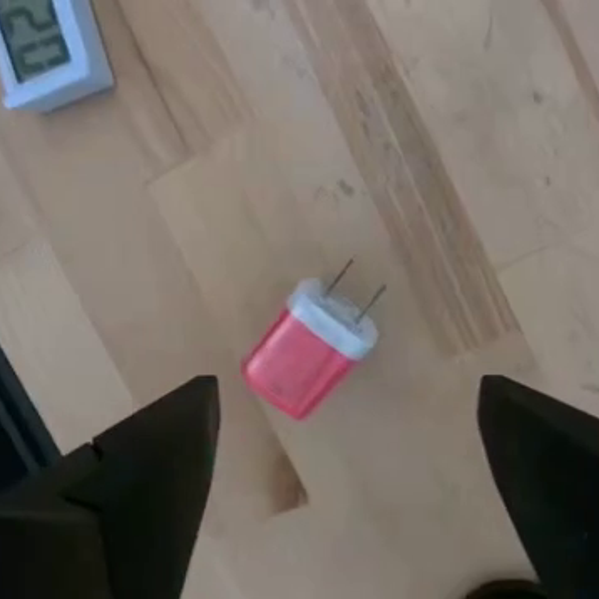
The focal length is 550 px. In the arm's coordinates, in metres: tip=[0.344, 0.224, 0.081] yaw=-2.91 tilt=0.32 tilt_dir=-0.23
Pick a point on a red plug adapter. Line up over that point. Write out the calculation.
Red plug adapter: at (320, 337)
Spot straight below the gripper: (393, 315)
Error right in the image: about -0.017 m
Error up in the image: about -0.001 m
Image right, in the arm's axes = (cos(yaw), sin(yaw)) = (cos(-2.91), sin(-2.91)) = (-0.973, -0.230)
Image up, in the arm's axes = (-sin(yaw), cos(yaw)) = (0.230, -0.973)
Move = error right * image right + error up * image up = -0.017 * (-0.973, -0.230) + (-0.001) * (0.230, -0.973) = (0.016, 0.005) m
New position = tip + move = (0.344, 0.224) + (0.016, 0.005) = (0.360, 0.229) m
Length of the move = sqrt(0.016^2 + 0.005^2) = 0.017 m
Lined up before moving (within 0.02 m)? 0.017 < 0.02, so yes
